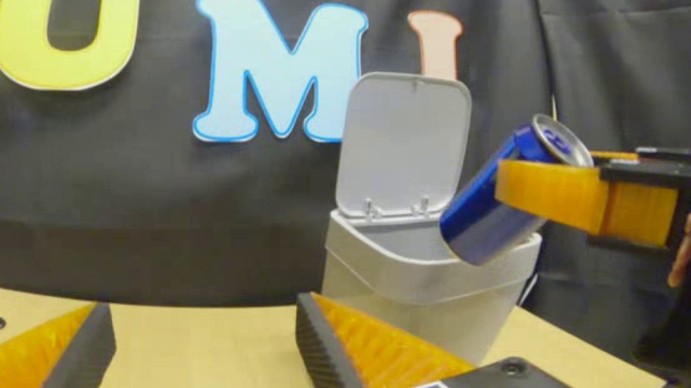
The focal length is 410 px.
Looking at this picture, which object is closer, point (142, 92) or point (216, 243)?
point (142, 92)

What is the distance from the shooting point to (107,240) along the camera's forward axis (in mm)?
675

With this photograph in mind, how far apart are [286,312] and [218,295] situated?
15.5cm

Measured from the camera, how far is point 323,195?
2.826ft

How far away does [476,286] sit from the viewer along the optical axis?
1.270 ft

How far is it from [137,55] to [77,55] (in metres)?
0.120

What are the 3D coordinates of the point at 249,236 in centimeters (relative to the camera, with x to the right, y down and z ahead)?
(-19.3, 10.3, 80.6)

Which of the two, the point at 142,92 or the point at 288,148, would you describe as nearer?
the point at 142,92

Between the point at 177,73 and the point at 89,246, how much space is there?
17.12 inches

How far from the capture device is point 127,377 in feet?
1.555

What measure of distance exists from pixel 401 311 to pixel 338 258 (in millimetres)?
141

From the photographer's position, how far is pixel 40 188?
23.27 inches

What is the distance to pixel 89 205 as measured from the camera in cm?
64.4

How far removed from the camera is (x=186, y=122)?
0.703 metres

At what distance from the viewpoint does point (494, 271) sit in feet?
1.287

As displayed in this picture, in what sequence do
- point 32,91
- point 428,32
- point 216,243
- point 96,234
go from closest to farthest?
point 32,91 < point 96,234 < point 216,243 < point 428,32

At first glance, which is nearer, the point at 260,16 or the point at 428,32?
the point at 260,16

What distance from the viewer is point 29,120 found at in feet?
1.819

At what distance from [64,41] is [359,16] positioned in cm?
64.8

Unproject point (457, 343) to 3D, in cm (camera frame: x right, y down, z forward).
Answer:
(13.9, 18.7, 40.7)

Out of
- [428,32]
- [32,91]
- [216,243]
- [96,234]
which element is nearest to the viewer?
[32,91]

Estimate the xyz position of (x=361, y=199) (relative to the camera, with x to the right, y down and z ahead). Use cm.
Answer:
(2.3, 0.9, 55.8)

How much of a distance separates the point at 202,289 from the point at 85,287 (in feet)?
0.811
